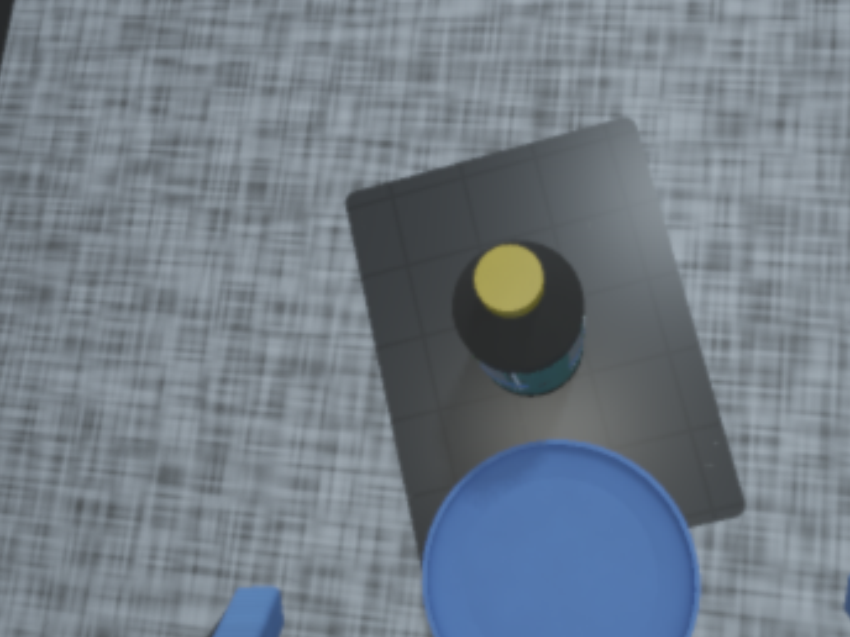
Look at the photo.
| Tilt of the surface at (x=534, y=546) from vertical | 90° |
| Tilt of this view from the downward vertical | 17° |
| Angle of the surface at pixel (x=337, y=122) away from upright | 90° |
